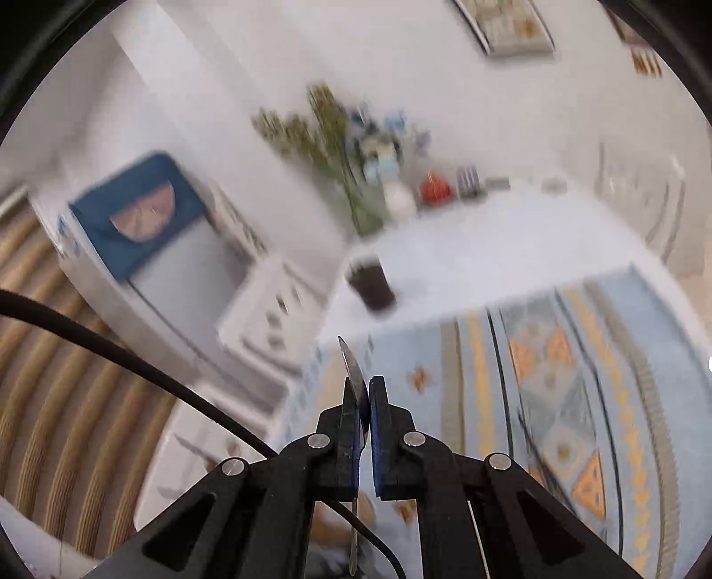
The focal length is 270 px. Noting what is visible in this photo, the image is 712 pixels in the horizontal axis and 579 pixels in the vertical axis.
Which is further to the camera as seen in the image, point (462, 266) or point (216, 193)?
point (216, 193)

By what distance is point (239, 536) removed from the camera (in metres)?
0.046

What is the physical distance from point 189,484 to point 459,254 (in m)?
0.737

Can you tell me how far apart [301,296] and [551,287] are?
65.1 centimetres

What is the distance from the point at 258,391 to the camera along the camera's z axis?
111.1 centimetres

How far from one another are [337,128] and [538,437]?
0.890 m

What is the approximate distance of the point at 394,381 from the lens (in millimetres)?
437

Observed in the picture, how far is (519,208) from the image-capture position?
0.594 metres

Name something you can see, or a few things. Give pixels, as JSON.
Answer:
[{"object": "thin metal utensil", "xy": [354, 379]}]

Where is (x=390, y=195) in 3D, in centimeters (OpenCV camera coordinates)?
(10.2, -37.0, 78.1)

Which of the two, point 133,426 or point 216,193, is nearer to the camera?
point 216,193

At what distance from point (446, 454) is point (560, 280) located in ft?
1.539

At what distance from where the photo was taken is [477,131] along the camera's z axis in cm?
65.4

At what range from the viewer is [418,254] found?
2.216 ft

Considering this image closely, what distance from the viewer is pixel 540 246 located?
46.7cm

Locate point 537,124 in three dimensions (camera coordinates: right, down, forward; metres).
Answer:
(0.575, -0.613, 0.569)

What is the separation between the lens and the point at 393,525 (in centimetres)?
26.3

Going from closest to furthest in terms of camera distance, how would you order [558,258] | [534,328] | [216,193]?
[534,328]
[558,258]
[216,193]
